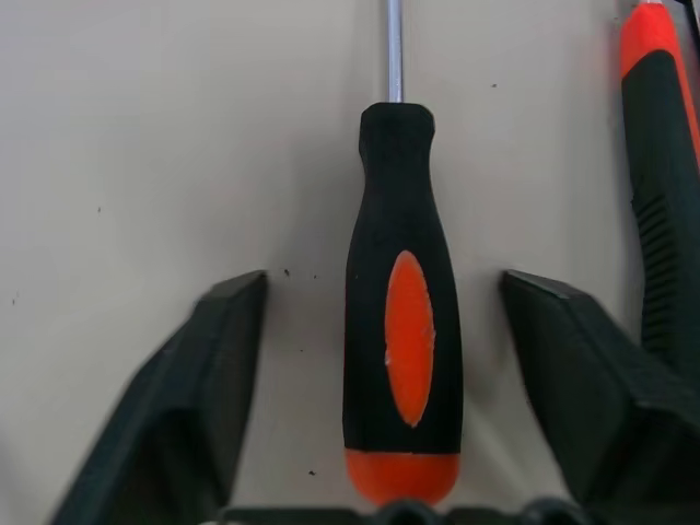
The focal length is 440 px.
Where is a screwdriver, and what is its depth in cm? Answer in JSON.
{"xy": [401, 382], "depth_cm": 8.1}
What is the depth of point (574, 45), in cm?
11.8
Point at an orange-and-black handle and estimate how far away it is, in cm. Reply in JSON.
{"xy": [662, 136], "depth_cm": 10.1}
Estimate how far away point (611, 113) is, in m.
0.112
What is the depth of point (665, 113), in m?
0.102
